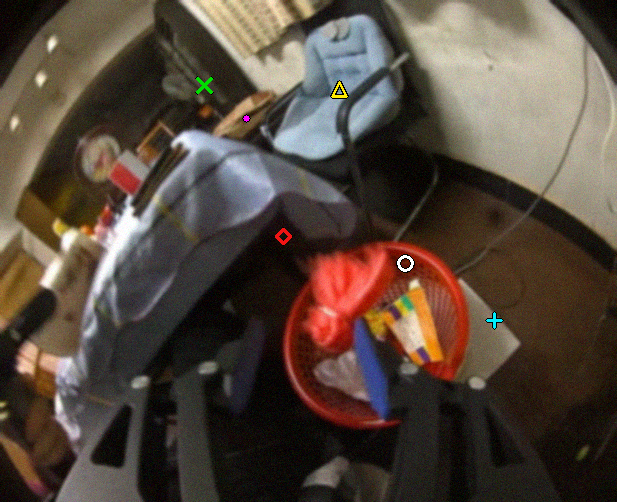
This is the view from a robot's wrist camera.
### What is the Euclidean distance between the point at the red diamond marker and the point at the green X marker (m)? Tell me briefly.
I'd say 2.305 m.

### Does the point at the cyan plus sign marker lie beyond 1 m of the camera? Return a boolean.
False

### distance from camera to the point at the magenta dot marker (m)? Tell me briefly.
1.364 m.

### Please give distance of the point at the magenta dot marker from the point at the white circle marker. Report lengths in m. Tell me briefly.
Straight line: 1.571 m.

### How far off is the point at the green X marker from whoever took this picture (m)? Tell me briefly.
It's roughly 1.607 m from the lens.

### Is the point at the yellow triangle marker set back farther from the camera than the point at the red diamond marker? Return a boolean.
True

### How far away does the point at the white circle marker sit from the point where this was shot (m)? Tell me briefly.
Looks like 0.271 m.

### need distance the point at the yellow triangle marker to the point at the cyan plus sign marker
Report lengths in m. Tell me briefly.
Just about 0.983 m.

